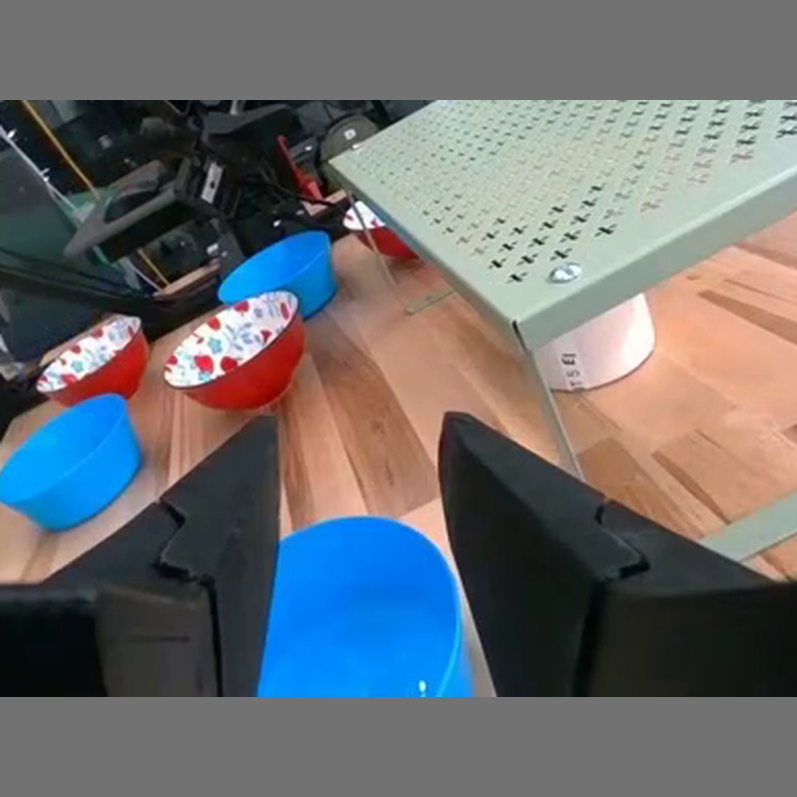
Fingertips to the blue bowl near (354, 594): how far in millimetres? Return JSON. {"estimate_mm": 215}
